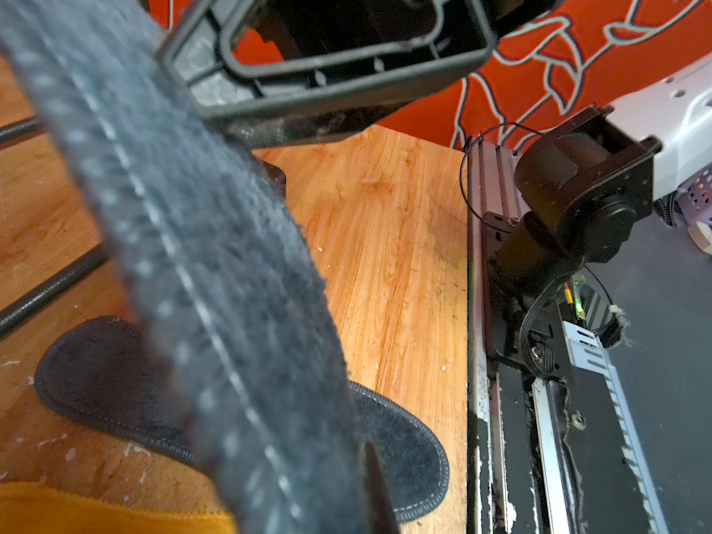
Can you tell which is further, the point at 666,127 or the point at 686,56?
the point at 686,56

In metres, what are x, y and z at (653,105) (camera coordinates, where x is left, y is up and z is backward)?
(-0.200, 0.103, -0.251)

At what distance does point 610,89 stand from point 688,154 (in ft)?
1.153

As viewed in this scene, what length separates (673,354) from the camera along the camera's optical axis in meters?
0.352

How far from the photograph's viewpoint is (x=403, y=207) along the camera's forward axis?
41.3 centimetres

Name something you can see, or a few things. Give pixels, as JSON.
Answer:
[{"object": "raised grey insole", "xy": [203, 266]}]

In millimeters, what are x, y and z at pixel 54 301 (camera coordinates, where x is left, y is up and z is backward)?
(216, -23, -231)

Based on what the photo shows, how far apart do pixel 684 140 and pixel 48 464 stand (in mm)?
416

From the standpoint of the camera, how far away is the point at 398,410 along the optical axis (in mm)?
242

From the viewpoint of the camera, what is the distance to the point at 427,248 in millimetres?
373

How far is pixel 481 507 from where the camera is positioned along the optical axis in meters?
0.221

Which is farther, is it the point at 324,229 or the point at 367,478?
the point at 324,229

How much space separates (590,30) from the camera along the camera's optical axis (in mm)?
480

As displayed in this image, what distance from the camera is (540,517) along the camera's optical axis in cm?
22.7

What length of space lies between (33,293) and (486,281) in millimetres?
381

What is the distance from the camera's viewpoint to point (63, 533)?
156 mm

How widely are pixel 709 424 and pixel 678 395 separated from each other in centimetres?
2.5
